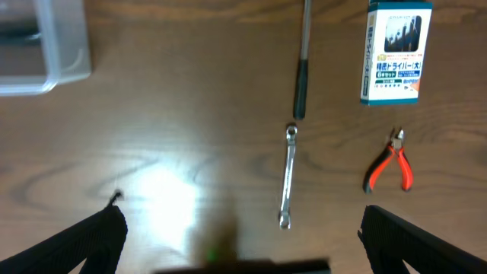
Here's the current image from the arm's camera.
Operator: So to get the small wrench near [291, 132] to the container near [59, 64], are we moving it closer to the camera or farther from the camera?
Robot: closer
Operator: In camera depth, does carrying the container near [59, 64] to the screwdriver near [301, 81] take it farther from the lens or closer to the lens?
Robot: farther
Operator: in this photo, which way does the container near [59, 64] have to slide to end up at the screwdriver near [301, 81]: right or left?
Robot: right
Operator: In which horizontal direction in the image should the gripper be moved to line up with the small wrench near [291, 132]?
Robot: right
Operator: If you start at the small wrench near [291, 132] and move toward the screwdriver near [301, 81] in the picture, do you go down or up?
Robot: up
